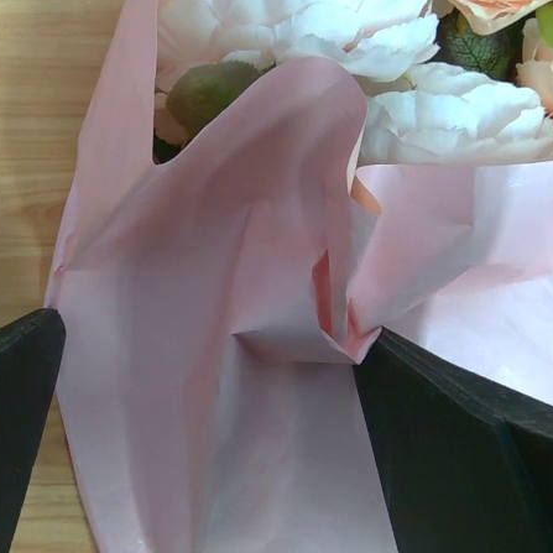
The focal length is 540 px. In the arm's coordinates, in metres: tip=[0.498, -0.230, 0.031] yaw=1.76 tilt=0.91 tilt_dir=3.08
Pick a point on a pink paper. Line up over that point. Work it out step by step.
Pink paper: pixel (230, 275)
Where the gripper would land: (196, 327)
Gap right in the picture ≈ 0.002 m
Gap up in the picture ≈ 0.016 m
Picture right, in the arm's axes = (cos(yaw), sin(yaw)) = (cos(1.76), sin(1.76)) = (-0.188, 0.982)
Picture up, in the arm's axes = (-sin(yaw), cos(yaw)) = (-0.982, -0.188)
Move = gap right × picture right + gap up × picture up = 0.002 × (-0.188, 0.982) + 0.016 × (-0.982, -0.188) = (-0.016, -0.001) m
New position = tip + move = (0.498, -0.230) + (-0.016, -0.001) = (0.482, -0.231) m
Distance to move = √((-0.016)² + (-0.001)²) = 0.016 m
Lined up before moving (within 0.02 m)? 0.016 < 0.02, so yes
